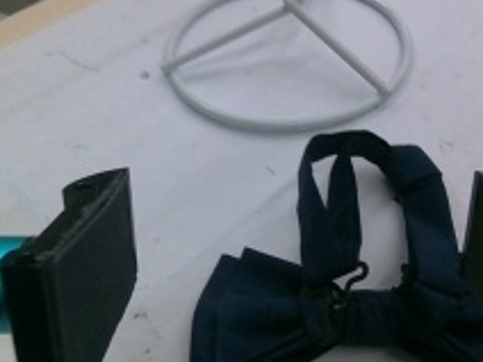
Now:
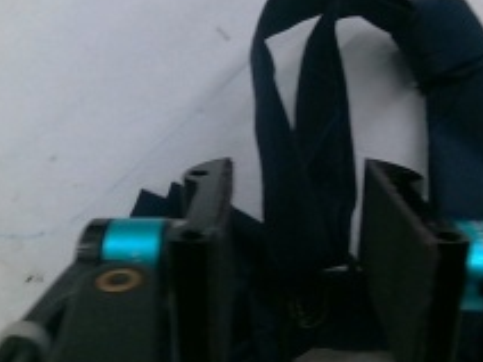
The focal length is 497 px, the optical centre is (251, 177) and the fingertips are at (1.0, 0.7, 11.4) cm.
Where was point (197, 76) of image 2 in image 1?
[255, 193]
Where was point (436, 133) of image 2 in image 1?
[410, 218]
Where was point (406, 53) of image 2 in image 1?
[388, 177]
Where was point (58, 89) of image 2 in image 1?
[161, 200]
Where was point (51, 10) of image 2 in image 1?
[157, 156]
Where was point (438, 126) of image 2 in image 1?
[411, 213]
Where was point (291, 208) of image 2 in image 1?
[322, 246]
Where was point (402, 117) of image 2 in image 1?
[389, 215]
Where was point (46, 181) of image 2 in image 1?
[152, 254]
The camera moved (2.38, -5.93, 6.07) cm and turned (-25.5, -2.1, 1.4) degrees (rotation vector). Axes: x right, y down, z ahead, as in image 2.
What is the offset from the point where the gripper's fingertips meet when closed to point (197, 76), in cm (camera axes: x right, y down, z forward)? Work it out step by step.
Same point in image 1: (255, 193)
Lens distortion: small
With the camera's turn undone = (255, 193) rotated by (25.5, 2.1, -1.4) degrees = (272, -41)
Parallax in y = -41 − 76 = -117 px
Pixels from centre = -41 − 177 = -218 px
Depth = (focal length × move down − pixels from centre × move ahead) ÷ parallax = (497 × (-5.93) − (-218) × 6.07) ÷ (-117) = (-2947.21 − (-1323.26)) ÷ (-117) = -1623.95 ÷ (-117) = 13.9 cm
Right of the camera = (x − centre x) × depth ÷ focal length = (197 − 251) × 13.9 ÷ 497 = -1.5 cm
Down from the camera = (y − centre y) × depth ÷ focal length = (76 − 177) × 13.9 ÷ 497 = -2.8 cm
From the fingertips = (right, down, depth) − fingertips = (-1.5, -2.8, 13.9) − (1.0, 0.7, 11.4) = (-2.5, -3.5, 2.5) cm
Between the fingers? no
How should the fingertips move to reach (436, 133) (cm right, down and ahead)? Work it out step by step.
Same point in image 1: (410, 218)
Lens distortion: small
With the camera's turn undone = (410, 218) rotated by (25.5, 2.1, -1.4) degrees = (440, -17)
Parallax in y = -17 − 133 = -150 px
Pixels from centre = -17 − 177 = -194 px
Depth = (focal length × move down − pixels from centre × move ahead) ÷ parallax = (497 × (-5.93) − (-194) × 6.07) ÷ (-150) = (-2947.21 − (-1177.58)) ÷ (-150) = -1769.63 ÷ (-150) = 11.8 cm
Right of the camera = (x − centre x) × depth ÷ focal length = (436 − 251) × 11.8 ÷ 497 = 4.4 cm
Down from the camera = (y − centre y) × depth ÷ focal length = (133 − 177) × 11.8 ÷ 497 = -1.0 cm
From the fingertips = (right, down, depth) − fingertips = (4.4, -1.0, 11.8) − (1.0, 0.7, 11.4) = (3.4, -1.7, 0.4) cm
Between the fingers? maybe
